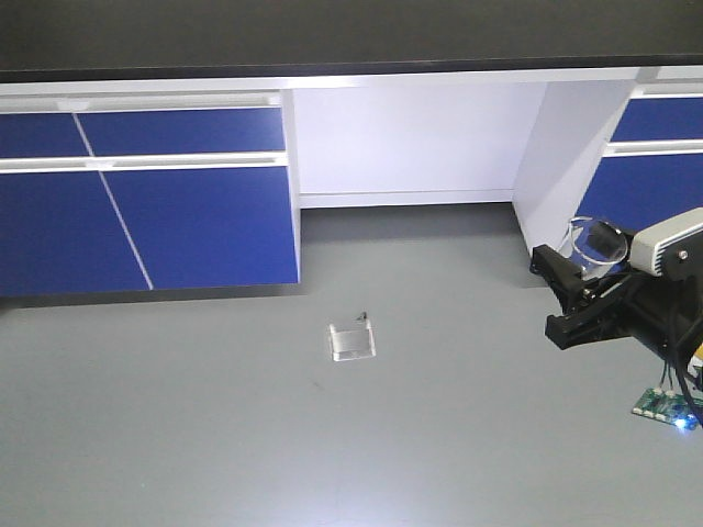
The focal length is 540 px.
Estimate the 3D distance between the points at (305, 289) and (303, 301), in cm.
3.7
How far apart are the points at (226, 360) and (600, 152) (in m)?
1.048
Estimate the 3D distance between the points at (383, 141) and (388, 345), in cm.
58.3
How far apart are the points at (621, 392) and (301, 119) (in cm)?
111.5
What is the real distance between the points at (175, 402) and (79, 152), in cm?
65.0
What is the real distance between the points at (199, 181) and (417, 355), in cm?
71.5
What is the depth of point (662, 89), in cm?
106.3
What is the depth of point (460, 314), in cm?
153.9
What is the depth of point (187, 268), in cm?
142.5
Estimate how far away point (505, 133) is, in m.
1.557
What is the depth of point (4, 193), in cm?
118.9
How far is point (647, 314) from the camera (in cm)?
38.3
